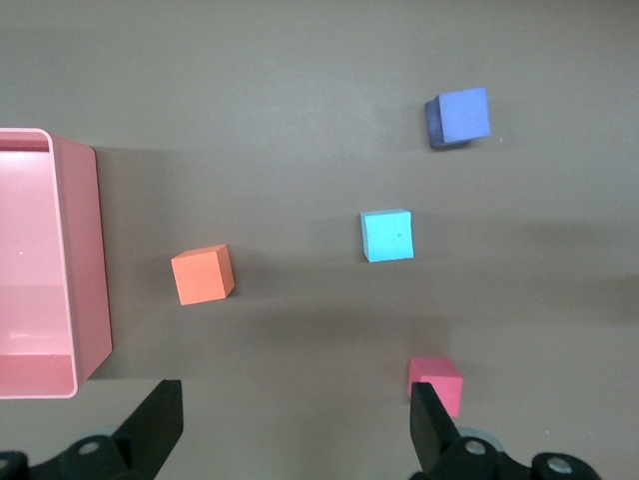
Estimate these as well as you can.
Question: Need the camera-distance difference: the point at [573, 314] minus the point at [26, 391]. Report lengths in cm. Tell me briefly.
Answer: The point at [573, 314] sits 9.9 cm further back.

